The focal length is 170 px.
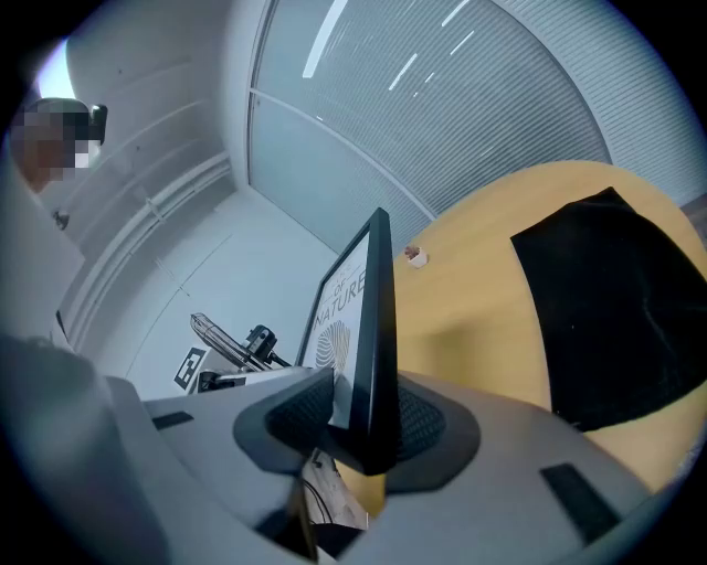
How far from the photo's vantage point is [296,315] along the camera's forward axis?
1.668 m

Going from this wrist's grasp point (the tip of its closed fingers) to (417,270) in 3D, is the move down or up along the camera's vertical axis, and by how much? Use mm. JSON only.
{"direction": "up", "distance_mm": 103}

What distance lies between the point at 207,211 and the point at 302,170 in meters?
1.417

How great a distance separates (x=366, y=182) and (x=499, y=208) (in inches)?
36.14

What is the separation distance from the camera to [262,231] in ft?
5.724

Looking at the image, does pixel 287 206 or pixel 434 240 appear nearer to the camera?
pixel 434 240

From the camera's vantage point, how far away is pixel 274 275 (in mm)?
1685

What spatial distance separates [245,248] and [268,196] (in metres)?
0.651

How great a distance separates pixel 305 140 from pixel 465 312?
142.2cm

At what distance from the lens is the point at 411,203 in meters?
1.027

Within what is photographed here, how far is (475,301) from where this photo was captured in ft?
0.906

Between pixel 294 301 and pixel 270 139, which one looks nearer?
pixel 270 139

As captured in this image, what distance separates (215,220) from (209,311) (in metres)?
1.089

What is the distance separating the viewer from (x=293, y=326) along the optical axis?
64.29 inches

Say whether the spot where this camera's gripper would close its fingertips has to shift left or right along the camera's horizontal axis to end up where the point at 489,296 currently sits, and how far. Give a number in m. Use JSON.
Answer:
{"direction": "right", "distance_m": 0.251}

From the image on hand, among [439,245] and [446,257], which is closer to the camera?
[446,257]

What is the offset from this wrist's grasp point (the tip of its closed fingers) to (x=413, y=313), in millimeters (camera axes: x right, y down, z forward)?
(161, 23, 315)

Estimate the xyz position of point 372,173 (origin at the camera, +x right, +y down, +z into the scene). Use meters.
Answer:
(0.118, -0.740, 0.985)

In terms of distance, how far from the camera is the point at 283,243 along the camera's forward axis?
178.0cm

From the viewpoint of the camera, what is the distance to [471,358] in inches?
8.43

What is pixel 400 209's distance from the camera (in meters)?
1.101

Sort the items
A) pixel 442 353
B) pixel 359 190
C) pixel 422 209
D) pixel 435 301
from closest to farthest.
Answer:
1. pixel 442 353
2. pixel 435 301
3. pixel 422 209
4. pixel 359 190

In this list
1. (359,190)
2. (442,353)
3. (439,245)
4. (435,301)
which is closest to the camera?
(442,353)

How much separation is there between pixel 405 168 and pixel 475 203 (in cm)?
56.0

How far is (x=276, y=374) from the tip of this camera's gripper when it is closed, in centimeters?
7.0

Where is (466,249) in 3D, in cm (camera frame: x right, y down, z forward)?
(30.1, -9.5, 39.7)

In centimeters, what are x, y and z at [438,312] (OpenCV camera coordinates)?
(18.5, 6.2, 34.8)
